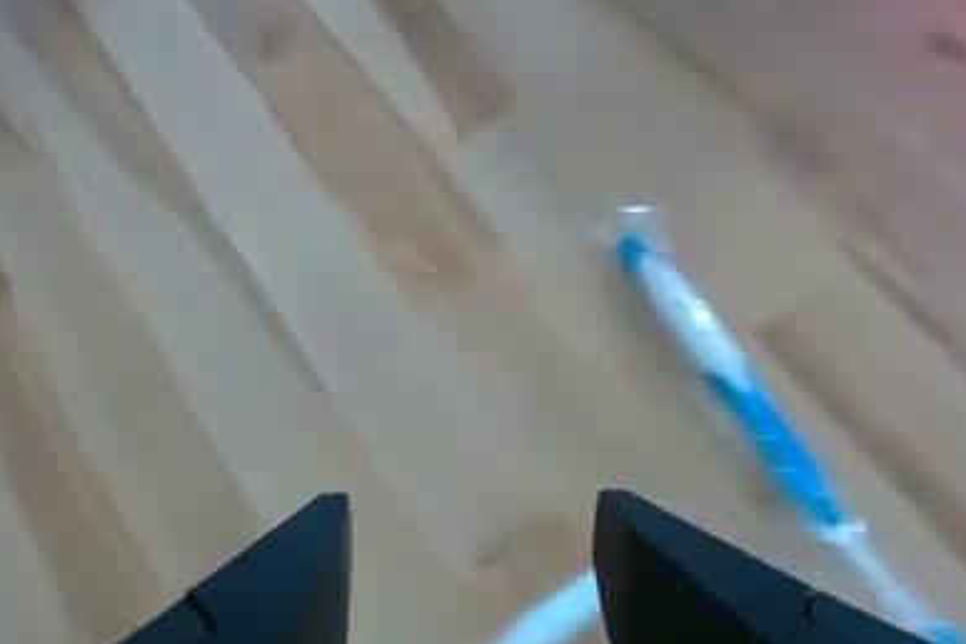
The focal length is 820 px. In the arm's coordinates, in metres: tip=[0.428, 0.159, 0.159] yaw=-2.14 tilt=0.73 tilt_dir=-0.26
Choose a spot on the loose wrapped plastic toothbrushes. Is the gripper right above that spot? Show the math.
Loose wrapped plastic toothbrushes: pixel (717, 380)
Going straight down, the gripper lands at: (582, 615)
Error right in the image ≈ 0.048 m
Error up in the image ≈ 0.073 m
Image right, in the arm's axes = (cos(yaw), sin(yaw)) = (cos(-2.14), sin(-2.14)) = (-0.539, -0.842)
Image up, in the arm's axes = (-sin(yaw), cos(yaw)) = (0.842, -0.539)
Move = error right * image right + error up * image up = 0.048 * (-0.539, -0.842) + 0.073 * (0.842, -0.539) = (0.036, -0.080) m
Goal = tip + move = (0.428, 0.159) + (0.036, -0.080) = (0.464, 0.079) m
Length of the move = sqrt(0.036^2 + (-0.080)^2) = 0.088 m
Lined up (within 0.02 m)? 0.088 >= 0.02, so no
